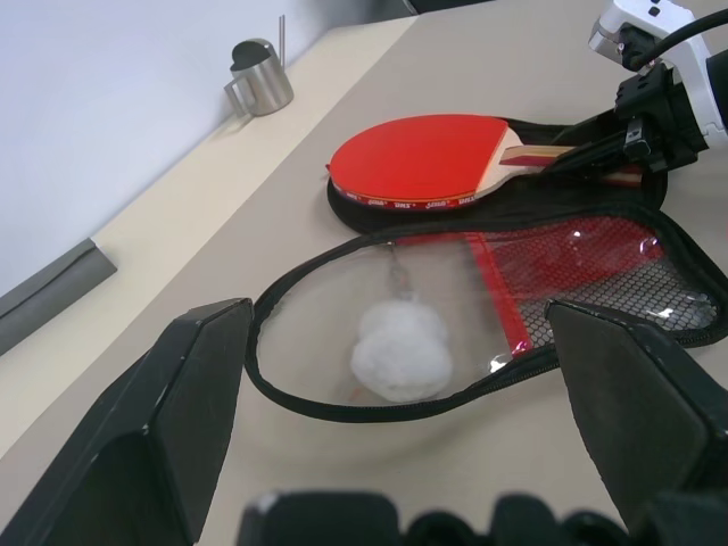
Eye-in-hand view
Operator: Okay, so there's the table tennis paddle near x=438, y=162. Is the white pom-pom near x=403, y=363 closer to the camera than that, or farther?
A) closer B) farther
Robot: A)
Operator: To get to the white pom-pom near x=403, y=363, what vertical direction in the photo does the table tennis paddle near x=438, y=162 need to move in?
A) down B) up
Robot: A)
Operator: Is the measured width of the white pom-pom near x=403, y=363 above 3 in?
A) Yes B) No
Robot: B)
